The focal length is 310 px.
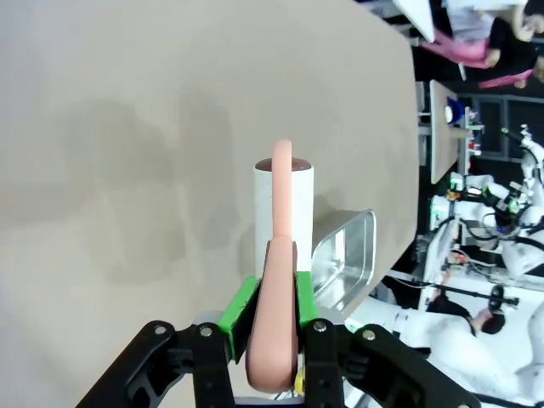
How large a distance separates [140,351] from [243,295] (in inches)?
2.14

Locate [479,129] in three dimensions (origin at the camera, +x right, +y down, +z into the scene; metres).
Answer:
(2.965, -1.124, 3.595)

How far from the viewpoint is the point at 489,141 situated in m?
3.637

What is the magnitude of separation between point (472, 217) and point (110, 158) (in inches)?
75.73

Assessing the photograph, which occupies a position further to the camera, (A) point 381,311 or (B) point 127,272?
(A) point 381,311

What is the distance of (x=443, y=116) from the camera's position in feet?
5.543

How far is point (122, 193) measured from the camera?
0.701 feet

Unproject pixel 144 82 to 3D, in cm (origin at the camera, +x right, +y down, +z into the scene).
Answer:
(-9.9, -9.8, 21.3)

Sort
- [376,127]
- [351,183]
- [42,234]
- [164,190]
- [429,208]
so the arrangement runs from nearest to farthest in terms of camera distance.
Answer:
[42,234]
[164,190]
[351,183]
[376,127]
[429,208]

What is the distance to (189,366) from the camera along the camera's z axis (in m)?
0.104

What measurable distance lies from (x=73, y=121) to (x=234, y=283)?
0.718 ft

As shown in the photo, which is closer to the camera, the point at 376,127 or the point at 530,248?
the point at 376,127

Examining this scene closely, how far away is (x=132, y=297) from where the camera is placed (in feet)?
0.741

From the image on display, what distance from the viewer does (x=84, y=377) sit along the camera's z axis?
191mm

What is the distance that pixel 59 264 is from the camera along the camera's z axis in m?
0.179

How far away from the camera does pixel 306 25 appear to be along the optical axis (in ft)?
1.181

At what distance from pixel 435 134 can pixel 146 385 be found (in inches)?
71.29

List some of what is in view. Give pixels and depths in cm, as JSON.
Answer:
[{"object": "lint roller", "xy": [282, 213], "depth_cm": 18.1}]
